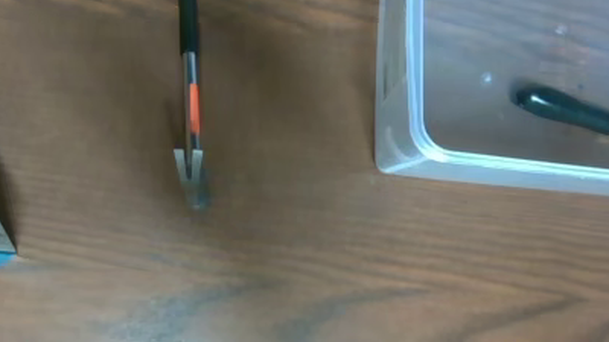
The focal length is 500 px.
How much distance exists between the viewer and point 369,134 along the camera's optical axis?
0.37m

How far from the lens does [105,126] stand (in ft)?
1.08

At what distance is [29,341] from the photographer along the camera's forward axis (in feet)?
0.96

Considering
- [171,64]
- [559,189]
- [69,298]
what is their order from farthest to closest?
[559,189] > [171,64] > [69,298]

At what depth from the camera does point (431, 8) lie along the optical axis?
398 mm

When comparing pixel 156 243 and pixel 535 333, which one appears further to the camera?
pixel 535 333

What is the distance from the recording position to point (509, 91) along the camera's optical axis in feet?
1.30

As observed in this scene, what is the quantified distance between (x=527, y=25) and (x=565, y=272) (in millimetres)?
192

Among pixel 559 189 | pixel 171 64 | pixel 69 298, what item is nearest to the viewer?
pixel 69 298

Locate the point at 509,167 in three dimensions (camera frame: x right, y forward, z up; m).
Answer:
(0.108, 0.277, 0.001)

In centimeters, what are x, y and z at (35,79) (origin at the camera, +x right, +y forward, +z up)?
(-18.6, 32.8, 6.4)

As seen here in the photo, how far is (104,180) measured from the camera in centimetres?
32.3

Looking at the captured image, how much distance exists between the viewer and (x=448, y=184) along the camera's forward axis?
0.37 metres

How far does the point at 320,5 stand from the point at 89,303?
0.27 meters

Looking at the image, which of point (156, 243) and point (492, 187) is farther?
point (492, 187)

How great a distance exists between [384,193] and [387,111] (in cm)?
6.2

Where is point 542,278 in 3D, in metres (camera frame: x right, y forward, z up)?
(0.169, 0.369, -0.078)

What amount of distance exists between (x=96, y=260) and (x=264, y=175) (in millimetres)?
126

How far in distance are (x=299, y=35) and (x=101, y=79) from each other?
0.480 feet

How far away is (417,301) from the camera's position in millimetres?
348

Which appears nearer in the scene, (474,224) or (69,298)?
(69,298)

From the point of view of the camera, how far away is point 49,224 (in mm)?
310

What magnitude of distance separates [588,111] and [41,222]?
397 millimetres
